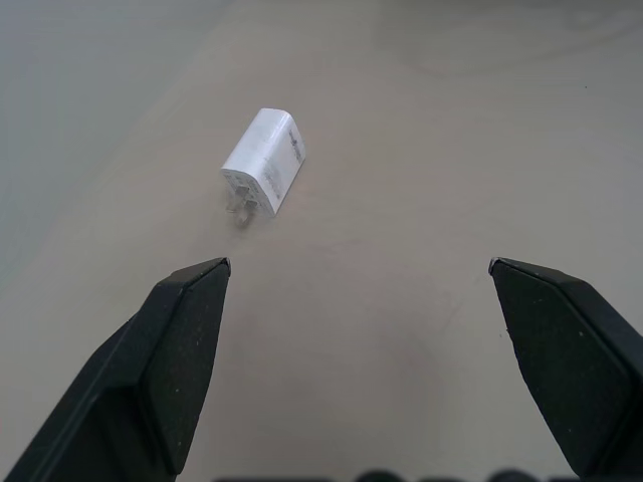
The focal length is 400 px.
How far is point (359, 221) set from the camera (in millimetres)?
208

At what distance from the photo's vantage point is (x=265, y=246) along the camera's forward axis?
0.214m

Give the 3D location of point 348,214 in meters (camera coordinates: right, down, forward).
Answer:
(0.014, -0.015, 0.213)

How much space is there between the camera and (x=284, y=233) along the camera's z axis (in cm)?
21.6

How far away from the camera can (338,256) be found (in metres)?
0.197

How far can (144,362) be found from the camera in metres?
0.060

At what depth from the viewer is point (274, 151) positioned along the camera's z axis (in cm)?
20.8

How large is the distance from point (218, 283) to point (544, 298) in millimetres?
71

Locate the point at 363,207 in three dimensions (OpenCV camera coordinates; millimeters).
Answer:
(22, -19, 213)

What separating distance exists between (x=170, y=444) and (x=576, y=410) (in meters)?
0.071

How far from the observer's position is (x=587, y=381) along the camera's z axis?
0.066 meters

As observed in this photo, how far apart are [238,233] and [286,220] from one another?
0.093 feet

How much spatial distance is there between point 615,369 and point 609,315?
0.011 metres

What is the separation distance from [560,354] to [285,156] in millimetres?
172

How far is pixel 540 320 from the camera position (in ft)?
0.264

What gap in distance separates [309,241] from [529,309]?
0.441 ft

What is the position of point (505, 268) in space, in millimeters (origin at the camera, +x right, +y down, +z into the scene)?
(44, 6, 95)

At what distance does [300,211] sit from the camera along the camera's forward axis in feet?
0.729
